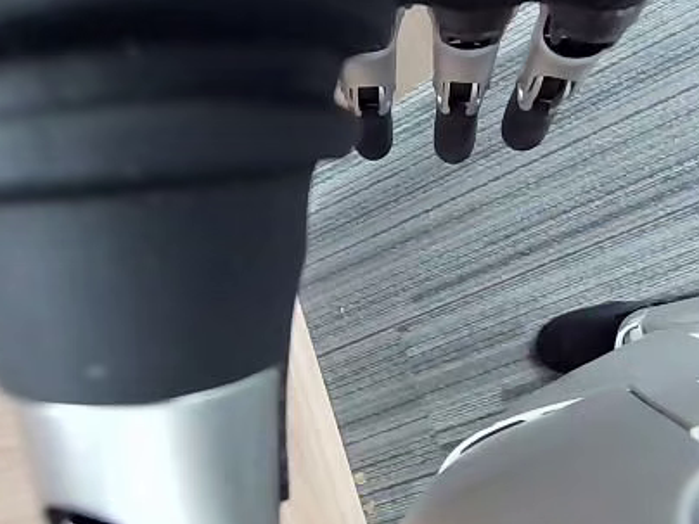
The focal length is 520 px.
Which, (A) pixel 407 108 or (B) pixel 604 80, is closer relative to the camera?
(B) pixel 604 80

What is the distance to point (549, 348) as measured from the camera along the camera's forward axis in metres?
0.55

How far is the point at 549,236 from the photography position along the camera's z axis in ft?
1.87

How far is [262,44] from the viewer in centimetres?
5.5

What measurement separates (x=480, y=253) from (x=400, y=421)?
0.22m

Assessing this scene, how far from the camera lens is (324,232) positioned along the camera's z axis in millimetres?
680

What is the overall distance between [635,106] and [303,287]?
1.458ft

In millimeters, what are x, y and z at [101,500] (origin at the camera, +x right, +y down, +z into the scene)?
(-29, 28, 62)

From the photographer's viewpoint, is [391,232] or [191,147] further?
[391,232]

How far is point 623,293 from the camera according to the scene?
0.53 m

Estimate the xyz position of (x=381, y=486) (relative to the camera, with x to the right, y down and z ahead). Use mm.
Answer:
(38, 266, 606)

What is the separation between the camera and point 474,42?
0.12m

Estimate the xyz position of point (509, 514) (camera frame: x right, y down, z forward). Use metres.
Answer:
(0.034, 0.053, 0.107)

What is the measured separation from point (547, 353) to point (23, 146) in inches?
22.18

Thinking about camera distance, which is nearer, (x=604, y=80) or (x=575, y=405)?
(x=575, y=405)

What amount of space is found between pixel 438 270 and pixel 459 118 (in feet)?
1.45

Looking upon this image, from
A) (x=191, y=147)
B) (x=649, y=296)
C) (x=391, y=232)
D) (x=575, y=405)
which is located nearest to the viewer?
(x=191, y=147)

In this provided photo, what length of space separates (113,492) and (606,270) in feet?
1.86

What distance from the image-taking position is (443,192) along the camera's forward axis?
2.044 feet

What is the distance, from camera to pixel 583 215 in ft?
1.83

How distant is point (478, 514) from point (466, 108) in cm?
12.3

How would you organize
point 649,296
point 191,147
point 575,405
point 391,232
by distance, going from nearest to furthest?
point 191,147
point 575,405
point 649,296
point 391,232

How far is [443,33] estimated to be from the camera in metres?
0.12
